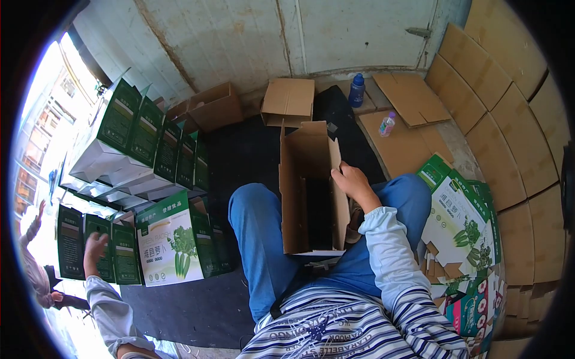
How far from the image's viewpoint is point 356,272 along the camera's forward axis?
0.414 meters

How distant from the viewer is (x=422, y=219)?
332 millimetres

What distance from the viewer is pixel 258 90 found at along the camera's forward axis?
961 mm

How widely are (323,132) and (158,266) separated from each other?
0.763m

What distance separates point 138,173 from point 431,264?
120.7 centimetres

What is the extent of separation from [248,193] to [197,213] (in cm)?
35.3

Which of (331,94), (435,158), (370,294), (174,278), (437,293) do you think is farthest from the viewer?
(331,94)

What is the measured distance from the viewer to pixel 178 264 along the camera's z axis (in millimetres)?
516

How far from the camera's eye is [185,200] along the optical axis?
0.588 metres

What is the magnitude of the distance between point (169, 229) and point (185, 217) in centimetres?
9.3

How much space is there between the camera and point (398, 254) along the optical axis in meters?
0.303

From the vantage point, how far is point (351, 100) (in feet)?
2.903

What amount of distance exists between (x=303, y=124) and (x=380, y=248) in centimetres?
35.9

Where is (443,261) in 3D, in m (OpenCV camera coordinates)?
(0.611, 0.304, 0.525)

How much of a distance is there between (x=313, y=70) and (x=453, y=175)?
3.066 feet

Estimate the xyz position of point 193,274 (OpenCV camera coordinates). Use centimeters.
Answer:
(-34.4, 29.6, 50.8)

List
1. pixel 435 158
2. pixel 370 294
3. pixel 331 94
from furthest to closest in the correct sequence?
pixel 331 94 > pixel 435 158 > pixel 370 294

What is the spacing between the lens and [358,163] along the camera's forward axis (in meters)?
0.886

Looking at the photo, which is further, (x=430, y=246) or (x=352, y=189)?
(x=430, y=246)

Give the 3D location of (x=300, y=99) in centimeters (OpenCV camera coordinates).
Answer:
(3.0, -44.1, 85.1)

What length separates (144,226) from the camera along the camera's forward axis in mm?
574

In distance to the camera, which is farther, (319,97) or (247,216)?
(319,97)

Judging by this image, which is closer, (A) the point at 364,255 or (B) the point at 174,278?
(A) the point at 364,255
